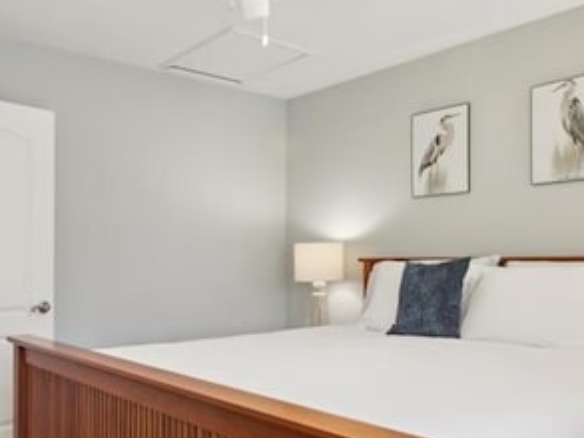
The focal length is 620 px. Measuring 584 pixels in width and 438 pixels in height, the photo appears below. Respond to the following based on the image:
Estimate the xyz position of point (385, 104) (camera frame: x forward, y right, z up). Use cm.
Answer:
(408, 62, 74)

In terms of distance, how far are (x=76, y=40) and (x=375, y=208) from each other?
80.9 inches

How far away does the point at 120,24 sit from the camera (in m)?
3.36

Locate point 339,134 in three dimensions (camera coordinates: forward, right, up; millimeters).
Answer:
(4387, 342, 585)

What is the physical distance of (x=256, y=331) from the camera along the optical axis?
457 cm

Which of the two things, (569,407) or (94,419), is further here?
(94,419)

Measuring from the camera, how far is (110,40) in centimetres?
360

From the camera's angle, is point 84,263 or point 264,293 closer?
point 84,263

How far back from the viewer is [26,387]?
243cm

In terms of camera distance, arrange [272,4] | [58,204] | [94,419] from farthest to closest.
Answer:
[58,204] → [272,4] → [94,419]

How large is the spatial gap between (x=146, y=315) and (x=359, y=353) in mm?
2066

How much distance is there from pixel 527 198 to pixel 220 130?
7.20 feet

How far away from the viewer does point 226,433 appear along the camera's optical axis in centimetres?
140

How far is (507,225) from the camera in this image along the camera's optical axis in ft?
11.0

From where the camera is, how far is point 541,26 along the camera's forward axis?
3227 mm

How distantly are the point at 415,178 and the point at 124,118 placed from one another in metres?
1.87

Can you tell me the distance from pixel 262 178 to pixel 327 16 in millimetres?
1693

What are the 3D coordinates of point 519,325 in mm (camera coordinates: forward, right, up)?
(2547, 962, -453)

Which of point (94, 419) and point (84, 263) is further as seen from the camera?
point (84, 263)

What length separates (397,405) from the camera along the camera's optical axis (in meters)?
1.51

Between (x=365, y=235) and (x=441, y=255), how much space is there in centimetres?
64

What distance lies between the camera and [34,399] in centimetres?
238

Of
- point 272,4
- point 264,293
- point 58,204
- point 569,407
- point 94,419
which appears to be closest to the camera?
point 569,407
